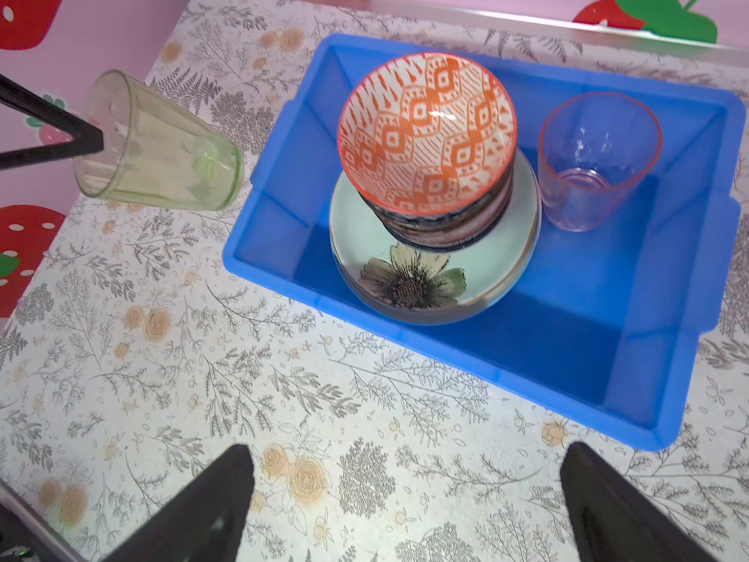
[request] Splitting the image down the middle, would the right piece hold less or more of the pink tumbler @ x=597, y=166 than the left piece?
[reply] more
[request] Relative to the pink tumbler @ x=597, y=166, does the gripper go toward or away from it when sliding slightly left in the camera's view?
[reply] away from
